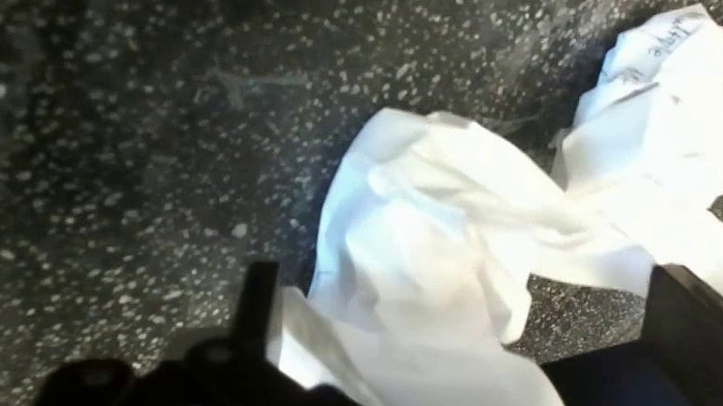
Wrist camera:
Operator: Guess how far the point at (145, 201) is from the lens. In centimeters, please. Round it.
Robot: 15 cm.
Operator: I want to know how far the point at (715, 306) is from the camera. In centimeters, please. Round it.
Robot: 14 cm.
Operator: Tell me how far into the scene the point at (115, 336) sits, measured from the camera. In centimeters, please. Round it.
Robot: 18 cm.
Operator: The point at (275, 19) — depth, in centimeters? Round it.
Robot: 14 cm.
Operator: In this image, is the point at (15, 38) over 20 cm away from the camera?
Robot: No.
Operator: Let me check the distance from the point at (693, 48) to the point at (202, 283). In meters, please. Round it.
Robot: 0.15 m.
